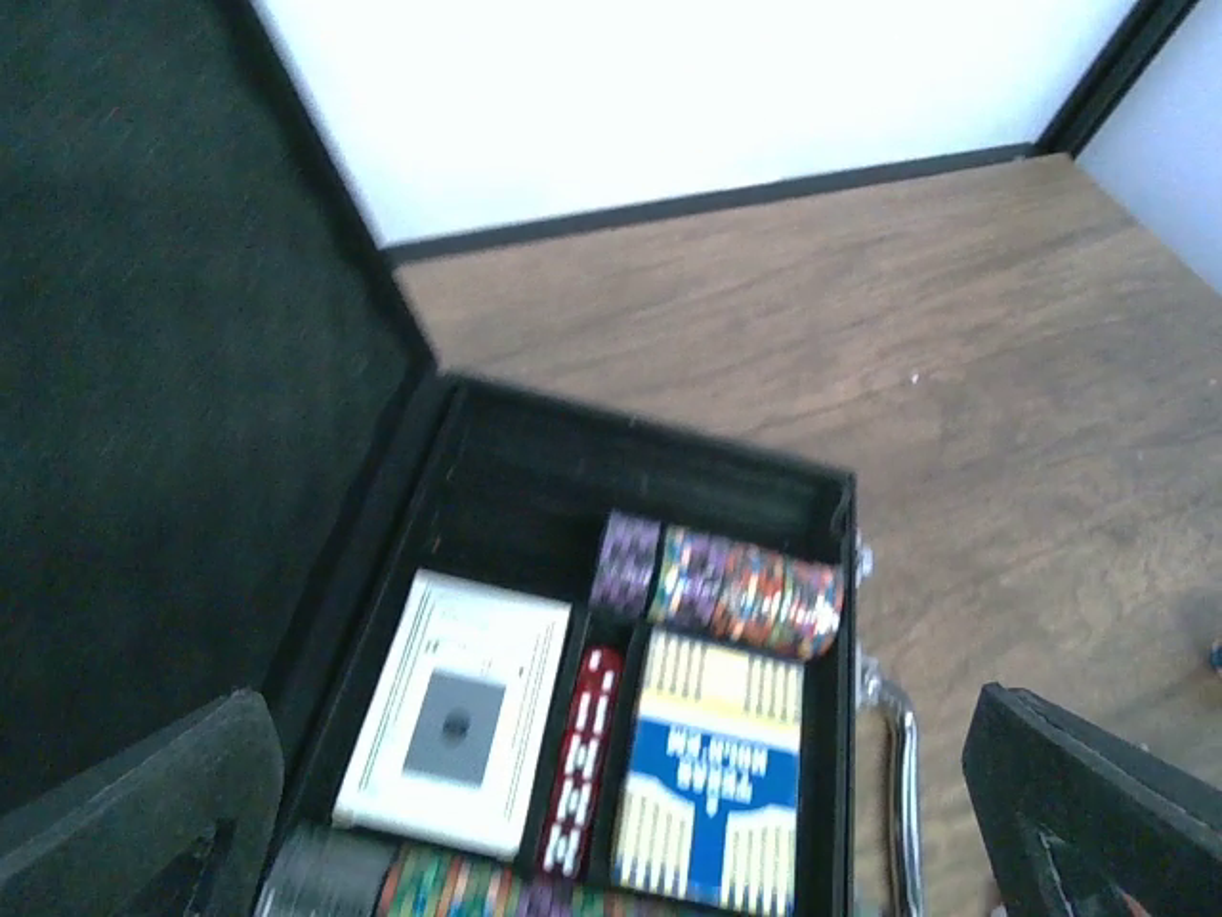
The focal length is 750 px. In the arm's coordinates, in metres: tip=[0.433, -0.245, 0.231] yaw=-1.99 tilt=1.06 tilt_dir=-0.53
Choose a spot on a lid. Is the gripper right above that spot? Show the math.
Lid: at (214, 348)
Going straight down, the gripper lands at: (520, 888)
Offset right in the image ~ -0.110 m
Offset up in the image ~ 0.137 m
Image right, in the arm's axes = (cos(yaw), sin(yaw)) = (cos(-1.99), sin(-1.99)) = (-0.407, -0.913)
Image up, in the arm's axes = (-sin(yaw), cos(yaw)) = (0.913, -0.407)
Move = offset right * image right + offset up * image up = -0.110 * (-0.407, -0.913) + 0.137 * (0.913, -0.407) = (0.170, 0.045) m
Target = tip + move = (0.433, -0.245) + (0.170, 0.045) = (0.603, -0.200) m
Length of the move = sqrt(0.170**2 + 0.045**2) = 0.176 m
Lined up (within 0.02 m)? 0.176 >= 0.02, so no
